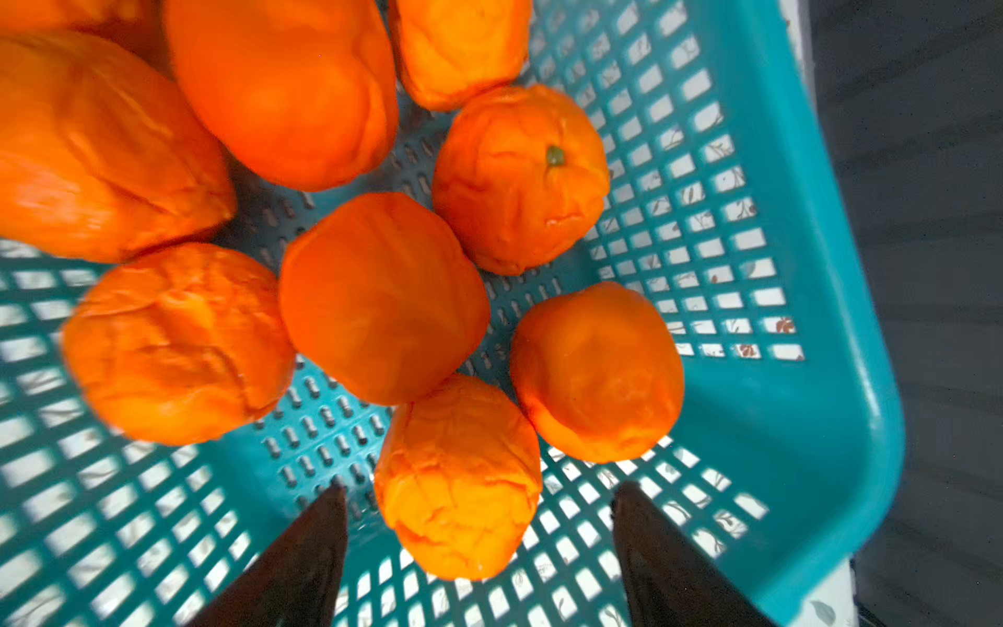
Jaw opening for the orange at (457, 479)? 60mm
Depth to the teal basket at (133, 525), please. 124mm
